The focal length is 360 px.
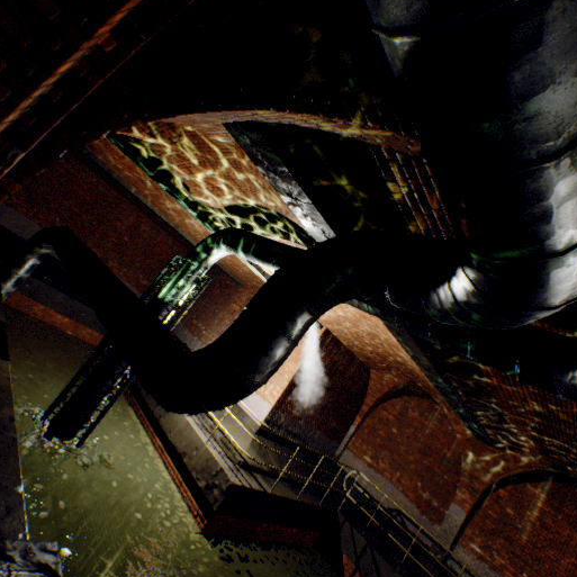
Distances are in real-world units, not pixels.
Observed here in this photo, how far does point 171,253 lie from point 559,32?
1894 cm

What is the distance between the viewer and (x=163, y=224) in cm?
1722

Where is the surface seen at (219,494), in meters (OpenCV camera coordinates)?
(-1.50, 4.56, 8.26)

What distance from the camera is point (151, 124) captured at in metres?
5.95

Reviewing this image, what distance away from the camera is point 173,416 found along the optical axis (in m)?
10.5

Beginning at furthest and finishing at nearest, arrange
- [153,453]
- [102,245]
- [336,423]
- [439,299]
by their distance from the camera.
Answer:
1. [102,245]
2. [336,423]
3. [153,453]
4. [439,299]

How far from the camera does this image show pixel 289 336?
3304 mm

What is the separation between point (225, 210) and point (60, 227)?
5251 millimetres

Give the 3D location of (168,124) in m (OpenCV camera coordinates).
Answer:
(-1.92, -2.65, 5.77)

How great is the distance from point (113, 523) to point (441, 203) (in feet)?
36.4

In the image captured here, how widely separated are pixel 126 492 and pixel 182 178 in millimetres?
8390

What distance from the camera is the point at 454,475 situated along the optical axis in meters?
12.1

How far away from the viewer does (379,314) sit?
499 cm

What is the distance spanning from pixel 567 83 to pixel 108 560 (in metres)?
12.0

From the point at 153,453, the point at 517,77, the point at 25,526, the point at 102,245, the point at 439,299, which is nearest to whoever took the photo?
the point at 517,77

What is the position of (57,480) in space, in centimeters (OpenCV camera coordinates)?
(-717, 598, 1180)

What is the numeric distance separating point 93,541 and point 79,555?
0.51 metres

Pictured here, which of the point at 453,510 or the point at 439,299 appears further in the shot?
the point at 453,510

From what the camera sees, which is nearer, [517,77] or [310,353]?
[517,77]

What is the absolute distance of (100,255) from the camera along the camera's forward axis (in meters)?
16.6

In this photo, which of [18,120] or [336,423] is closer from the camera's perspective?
[18,120]

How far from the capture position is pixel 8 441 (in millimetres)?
4762

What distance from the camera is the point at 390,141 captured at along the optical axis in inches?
107
